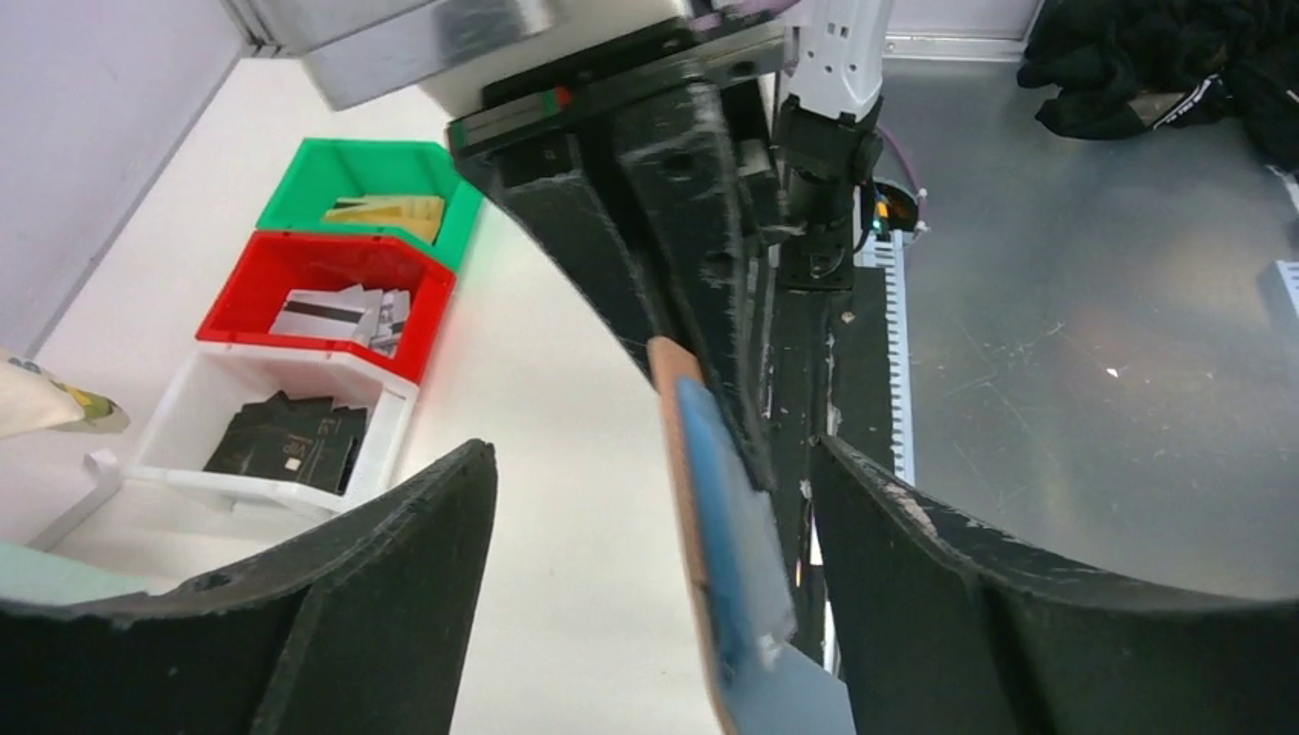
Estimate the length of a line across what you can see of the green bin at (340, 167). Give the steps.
Physical span ≈ 18.5 cm
Opposite edges: (285, 173), (477, 214)
Span in the image = sqrt((477 - 285)^2 + (214 - 173)^2) = 196 px
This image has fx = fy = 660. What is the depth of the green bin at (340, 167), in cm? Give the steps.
Depth = focal length * physical span / span in the image = 660 * 18.5 / 196 = 62.3 cm
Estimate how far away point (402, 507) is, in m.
0.10
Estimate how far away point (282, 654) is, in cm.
6.7
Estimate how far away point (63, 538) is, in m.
0.55
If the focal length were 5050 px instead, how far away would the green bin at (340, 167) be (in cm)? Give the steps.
Depth = focal length * physical span / span in the image = 5050 * 18.5 / 196 = 476.7 cm
